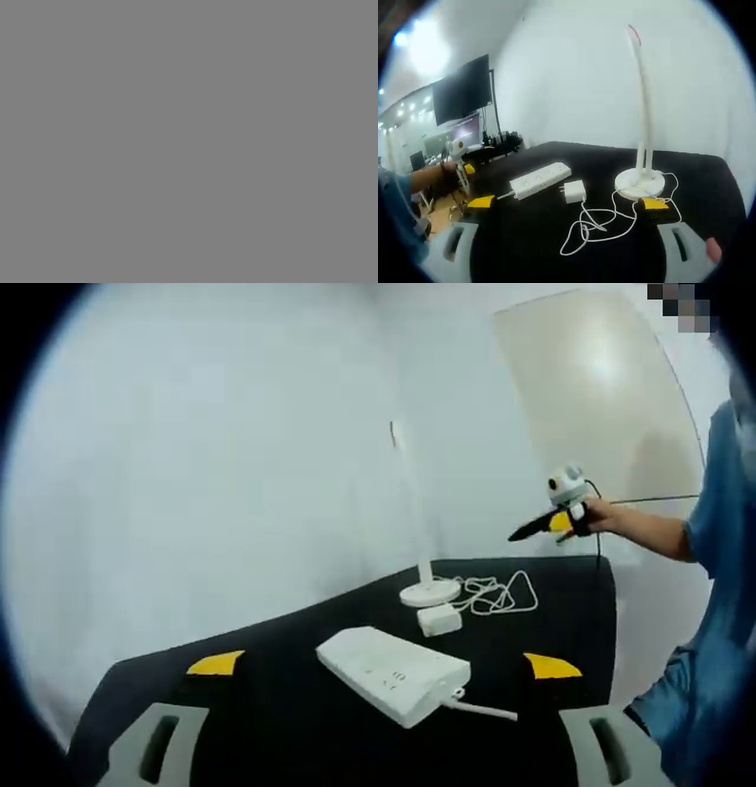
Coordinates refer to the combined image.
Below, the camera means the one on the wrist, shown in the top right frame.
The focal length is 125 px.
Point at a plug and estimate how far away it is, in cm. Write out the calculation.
Pixel: (574, 191)
Opposite edges: (563, 194), (585, 189)
Size in pixels = sqrt((585 - 563)^2 + (194 - 189)^2) = 23 px
Physical size ≈ 5.2 cm
Distance from the camera = focal length * physical size / size in pixels = 125 * 5.2 / 23 = 28.3 cm
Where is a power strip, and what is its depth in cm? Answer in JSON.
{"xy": [540, 179], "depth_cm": 37.2}
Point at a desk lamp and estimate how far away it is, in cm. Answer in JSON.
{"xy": [643, 107], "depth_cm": 24.1}
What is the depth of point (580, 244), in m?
0.165
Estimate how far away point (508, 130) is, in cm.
193.2
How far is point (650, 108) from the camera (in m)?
0.241
